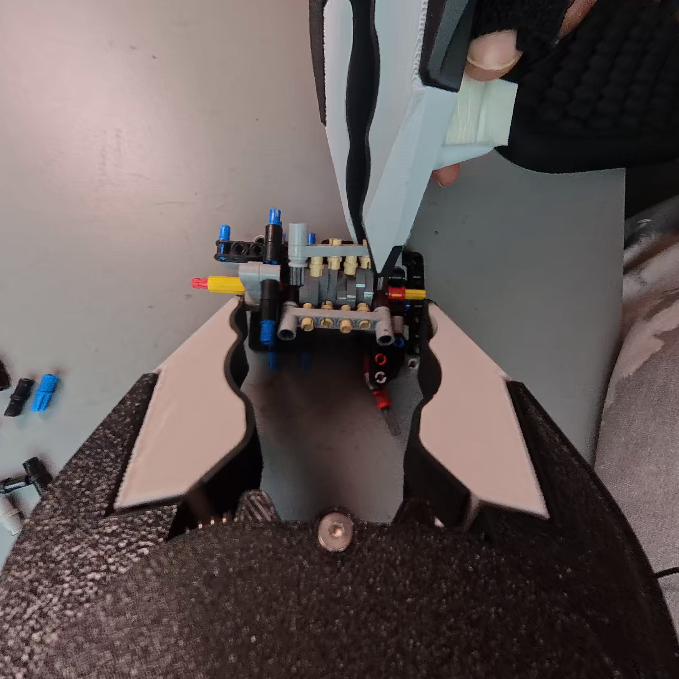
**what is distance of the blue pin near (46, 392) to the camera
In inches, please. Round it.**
5 in from the camera.

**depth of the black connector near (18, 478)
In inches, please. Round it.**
About 5 in from the camera.

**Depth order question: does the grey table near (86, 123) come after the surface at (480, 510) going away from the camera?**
yes

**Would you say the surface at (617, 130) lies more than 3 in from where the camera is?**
yes

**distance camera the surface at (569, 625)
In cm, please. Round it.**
The depth is 4 cm.

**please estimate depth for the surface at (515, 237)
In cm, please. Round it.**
19 cm.

